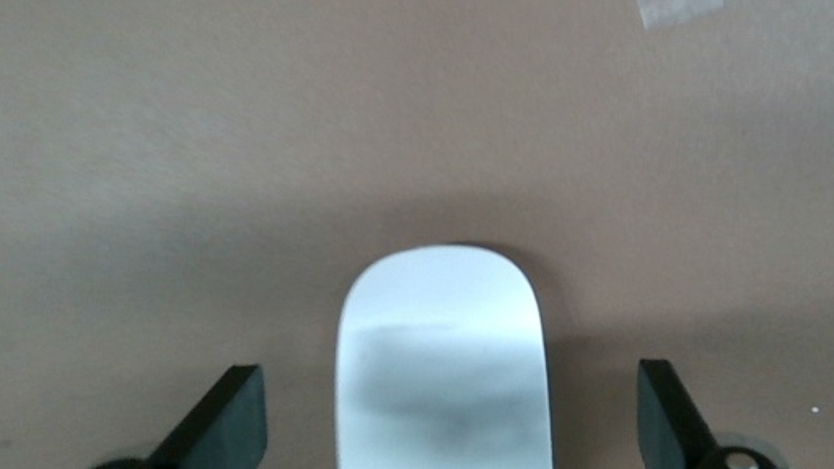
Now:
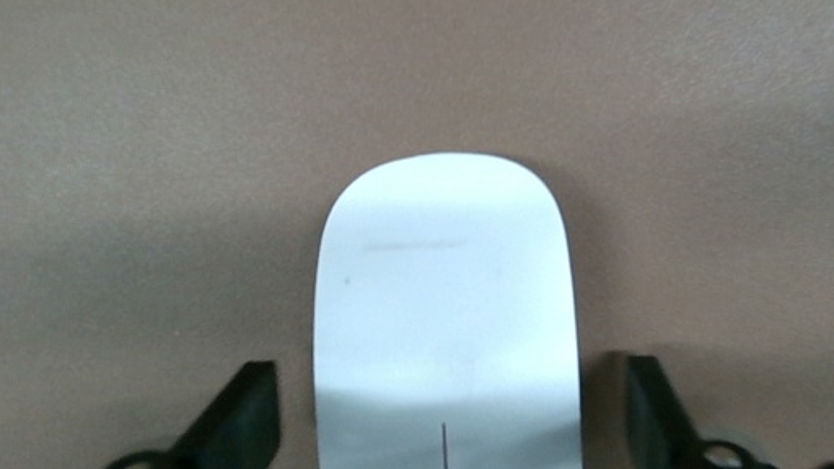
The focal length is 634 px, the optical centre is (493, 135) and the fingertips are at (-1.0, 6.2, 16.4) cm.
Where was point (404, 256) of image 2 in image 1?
[409, 335]
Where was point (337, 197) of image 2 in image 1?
[354, 281]
